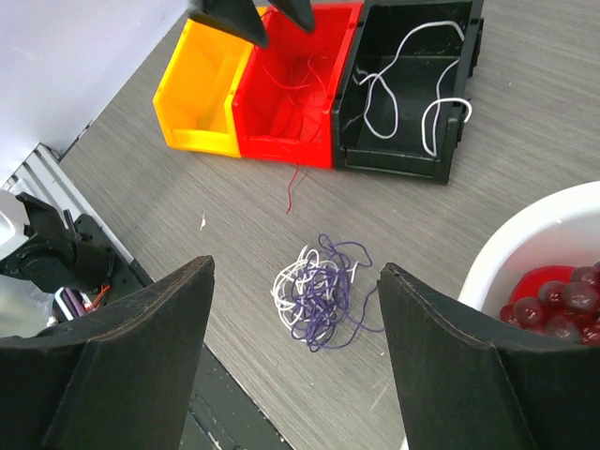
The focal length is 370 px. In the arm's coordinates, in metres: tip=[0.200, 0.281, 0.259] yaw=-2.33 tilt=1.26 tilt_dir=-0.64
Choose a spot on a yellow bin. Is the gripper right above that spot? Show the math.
Yellow bin: at (197, 89)
Where the gripper would land: (385, 324)
Error right in the picture: about -0.229 m
Error up in the picture: about 0.321 m
Picture right, in the arm's axes = (cos(yaw), sin(yaw)) = (cos(-2.33), sin(-2.33)) = (-0.688, -0.725)
Picture up, in the arm's axes = (-sin(yaw), cos(yaw)) = (0.725, -0.688)
Move = error right * picture right + error up * picture up = -0.229 * (-0.688, -0.725) + 0.321 * (0.725, -0.688) = (0.390, -0.055) m
Target = tip + move = (0.200, 0.281) + (0.390, -0.055) = (0.590, 0.226) m
Length of the move = sqrt(0.390^2 + (-0.055)^2) = 0.394 m
Lined up (within 0.02 m)? 0.394 >= 0.02, so no
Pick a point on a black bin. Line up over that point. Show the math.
Black bin: at (434, 47)
Where the gripper would land: (385, 324)
Error right in the picture: about 0.083 m
Error up in the picture: about 0.298 m
Picture right, in the arm's axes = (cos(yaw), sin(yaw)) = (cos(-2.33), sin(-2.33)) = (-0.688, -0.725)
Picture up, in the arm's axes = (-sin(yaw), cos(yaw)) = (0.725, -0.688)
Move = error right * picture right + error up * picture up = 0.083 * (-0.688, -0.725) + 0.298 * (0.725, -0.688) = (0.159, -0.265) m
Target = tip + move = (0.200, 0.281) + (0.159, -0.265) = (0.359, 0.016) m
Length of the move = sqrt(0.159^2 + (-0.265)^2) = 0.309 m
Lined up before the move (within 0.02 m)? 0.309 >= 0.02, so no
